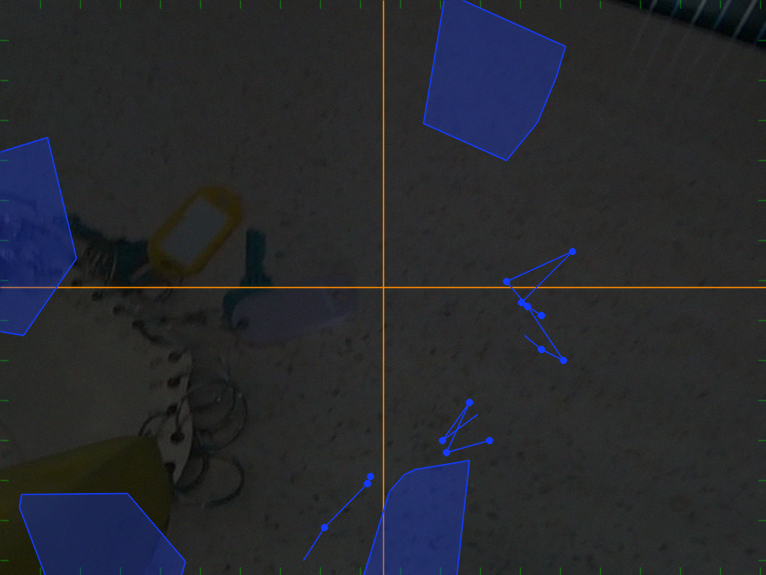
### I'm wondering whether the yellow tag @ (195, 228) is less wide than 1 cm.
no

